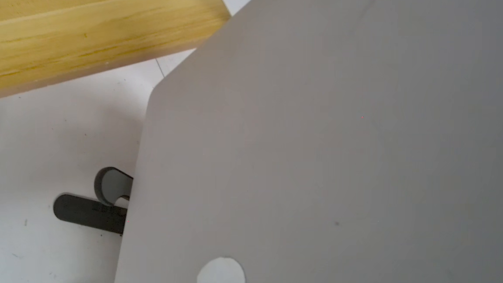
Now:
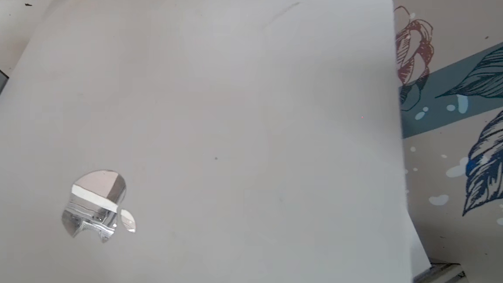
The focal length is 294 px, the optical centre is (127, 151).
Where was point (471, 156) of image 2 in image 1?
out of view
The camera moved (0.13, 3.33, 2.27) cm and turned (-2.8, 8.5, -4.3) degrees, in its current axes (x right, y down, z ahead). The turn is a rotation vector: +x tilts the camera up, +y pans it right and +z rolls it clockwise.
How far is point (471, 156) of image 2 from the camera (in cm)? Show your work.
Same point in image 1: out of view, so can't triangulate
Estimated depth: about 47.9 cm
